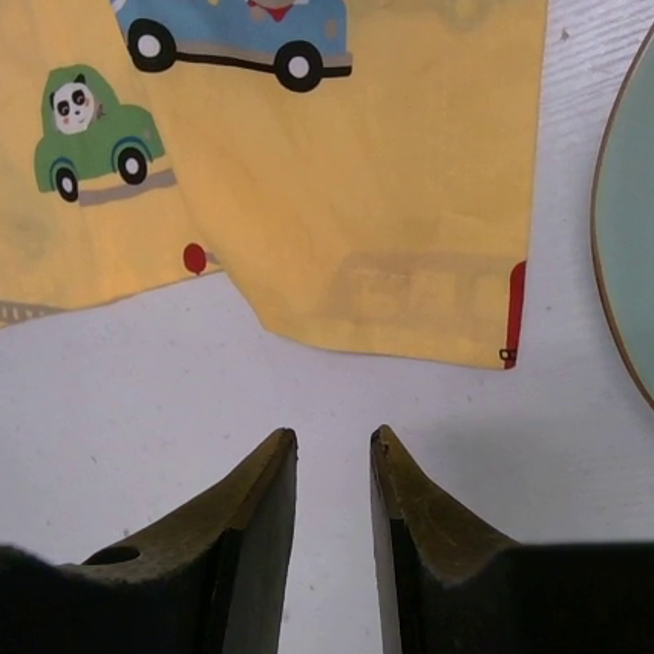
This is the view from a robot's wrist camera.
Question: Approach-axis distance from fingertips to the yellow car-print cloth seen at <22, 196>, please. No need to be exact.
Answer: 188 millimetres

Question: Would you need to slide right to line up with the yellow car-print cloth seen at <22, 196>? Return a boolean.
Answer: False

